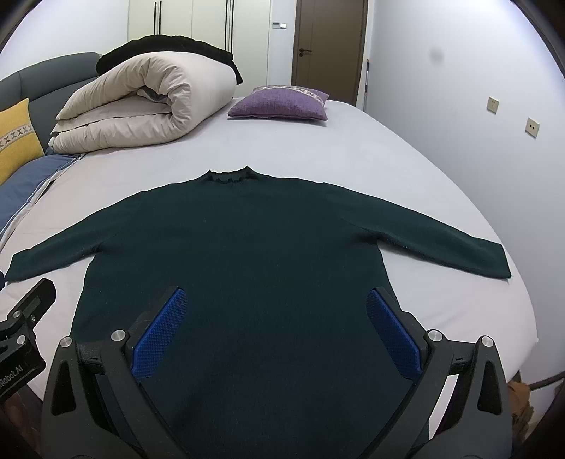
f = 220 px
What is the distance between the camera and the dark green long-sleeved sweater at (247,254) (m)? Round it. 0.31 metres
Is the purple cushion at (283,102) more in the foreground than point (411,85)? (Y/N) Y
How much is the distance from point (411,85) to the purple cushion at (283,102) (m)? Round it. 1.53 metres
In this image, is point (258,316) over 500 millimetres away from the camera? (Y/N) N
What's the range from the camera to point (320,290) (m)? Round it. 0.28 metres
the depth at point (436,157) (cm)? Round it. 130 centimetres
